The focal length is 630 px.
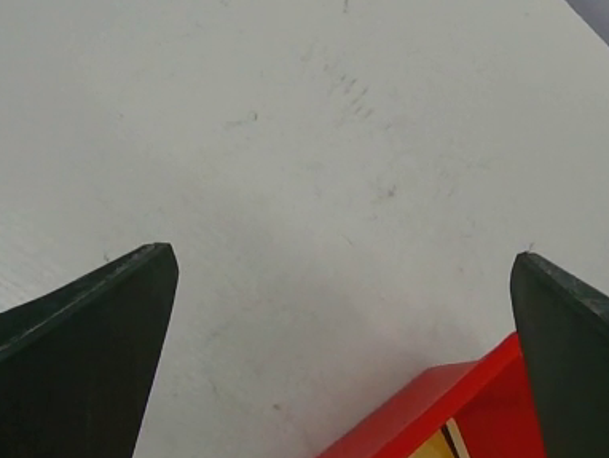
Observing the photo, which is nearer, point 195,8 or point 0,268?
point 0,268

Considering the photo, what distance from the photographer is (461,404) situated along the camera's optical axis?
0.274 meters

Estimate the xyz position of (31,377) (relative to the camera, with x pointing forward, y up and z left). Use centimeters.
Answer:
(9.3, -2.1, 3.8)

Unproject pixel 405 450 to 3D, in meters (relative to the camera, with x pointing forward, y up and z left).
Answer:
(0.257, -0.090, -0.041)

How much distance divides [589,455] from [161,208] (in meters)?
0.257

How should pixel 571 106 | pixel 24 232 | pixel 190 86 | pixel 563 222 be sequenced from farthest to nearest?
pixel 571 106 → pixel 563 222 → pixel 190 86 → pixel 24 232

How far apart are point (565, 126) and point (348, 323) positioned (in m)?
0.259

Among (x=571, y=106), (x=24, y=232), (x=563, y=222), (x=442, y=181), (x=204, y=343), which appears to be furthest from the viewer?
(x=571, y=106)

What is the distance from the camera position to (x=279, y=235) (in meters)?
0.346

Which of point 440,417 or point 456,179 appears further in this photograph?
point 456,179

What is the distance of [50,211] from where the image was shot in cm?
30.0

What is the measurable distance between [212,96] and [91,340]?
0.842 feet

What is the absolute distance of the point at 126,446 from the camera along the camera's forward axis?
13.0 cm

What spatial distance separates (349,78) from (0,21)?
19.6cm

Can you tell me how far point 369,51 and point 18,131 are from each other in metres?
0.218

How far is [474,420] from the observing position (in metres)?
0.349

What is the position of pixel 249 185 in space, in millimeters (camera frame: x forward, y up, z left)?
(347, 24, 29)

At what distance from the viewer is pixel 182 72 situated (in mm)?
347

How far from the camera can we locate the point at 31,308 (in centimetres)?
10.9

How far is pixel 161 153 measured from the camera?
33.0 centimetres

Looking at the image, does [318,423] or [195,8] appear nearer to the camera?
[318,423]

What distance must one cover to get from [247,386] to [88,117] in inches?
6.10

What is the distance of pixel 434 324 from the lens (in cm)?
37.5
